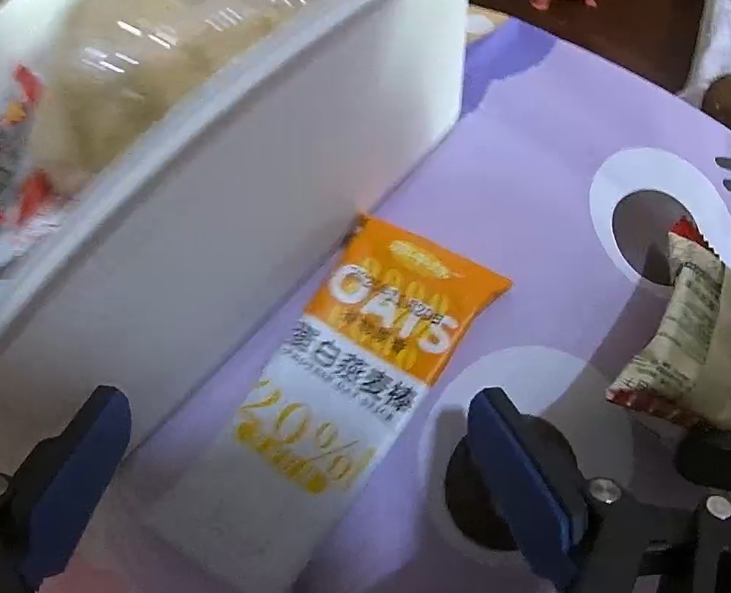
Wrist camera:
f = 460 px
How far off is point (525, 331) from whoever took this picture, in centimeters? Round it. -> 14 centimeters
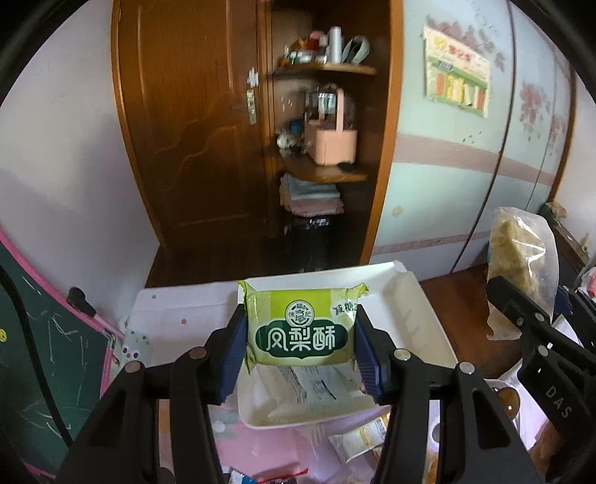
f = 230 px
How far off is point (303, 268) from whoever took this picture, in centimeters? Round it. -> 138 centimeters
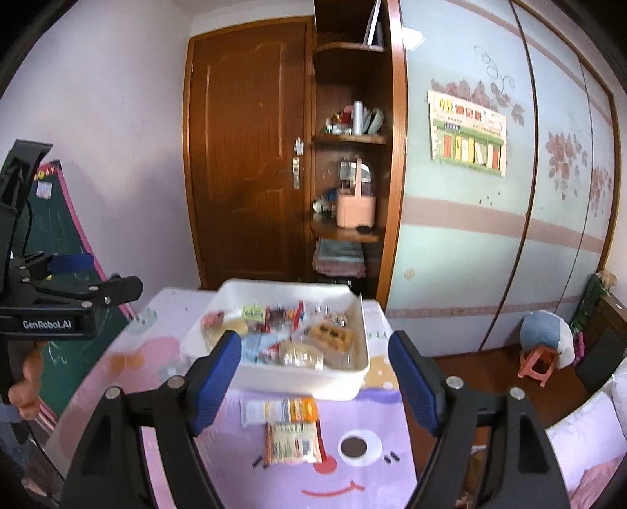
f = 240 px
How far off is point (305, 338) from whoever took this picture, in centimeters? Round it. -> 42 centimeters
